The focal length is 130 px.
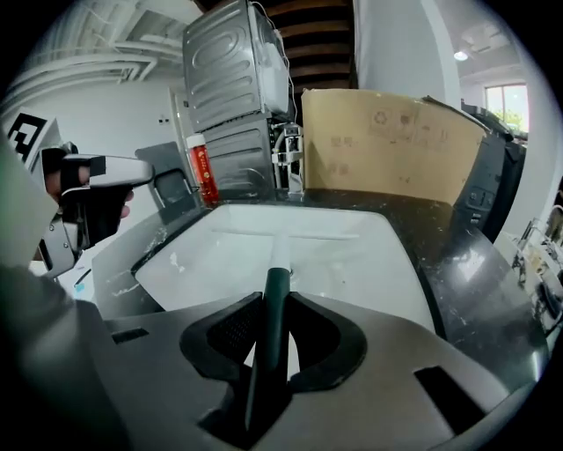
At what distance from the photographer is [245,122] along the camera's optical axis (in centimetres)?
53.6

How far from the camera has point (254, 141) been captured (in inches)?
22.79

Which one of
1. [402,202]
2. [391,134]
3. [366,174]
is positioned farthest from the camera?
[366,174]

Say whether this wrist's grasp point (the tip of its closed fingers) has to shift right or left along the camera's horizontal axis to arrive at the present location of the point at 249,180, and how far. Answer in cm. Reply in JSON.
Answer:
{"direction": "left", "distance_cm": 17.0}

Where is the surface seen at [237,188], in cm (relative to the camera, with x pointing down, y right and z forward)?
(-21.9, -26.3, 75.0)

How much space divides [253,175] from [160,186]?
1557 millimetres

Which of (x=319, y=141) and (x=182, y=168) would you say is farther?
(x=182, y=168)

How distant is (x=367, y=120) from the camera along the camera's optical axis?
0.226 metres

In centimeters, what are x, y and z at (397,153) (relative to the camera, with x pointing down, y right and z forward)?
(-17.5, 28.3, 24.1)

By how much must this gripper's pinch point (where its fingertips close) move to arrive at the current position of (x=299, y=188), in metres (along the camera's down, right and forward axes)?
(-0.148, 0.054, 0.233)

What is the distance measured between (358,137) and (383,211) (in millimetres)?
186

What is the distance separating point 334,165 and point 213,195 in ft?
1.289

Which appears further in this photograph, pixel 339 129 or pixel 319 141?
pixel 319 141

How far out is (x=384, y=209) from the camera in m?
0.242

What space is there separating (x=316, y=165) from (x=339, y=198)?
0.121m

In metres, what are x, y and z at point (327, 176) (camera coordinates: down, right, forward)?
(-0.138, 0.131, 0.354)

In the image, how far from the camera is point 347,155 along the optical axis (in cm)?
29.9

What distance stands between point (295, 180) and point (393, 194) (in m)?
0.284

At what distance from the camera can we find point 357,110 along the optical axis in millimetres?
221

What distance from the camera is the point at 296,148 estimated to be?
28.7 cm

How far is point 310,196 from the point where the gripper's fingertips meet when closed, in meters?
0.268

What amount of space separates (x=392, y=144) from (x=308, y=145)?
0.215 m

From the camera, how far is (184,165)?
62.61 inches

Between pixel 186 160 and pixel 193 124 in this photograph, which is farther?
pixel 186 160

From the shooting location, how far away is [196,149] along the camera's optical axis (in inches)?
13.21

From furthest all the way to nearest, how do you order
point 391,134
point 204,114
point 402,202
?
point 204,114 → point 402,202 → point 391,134
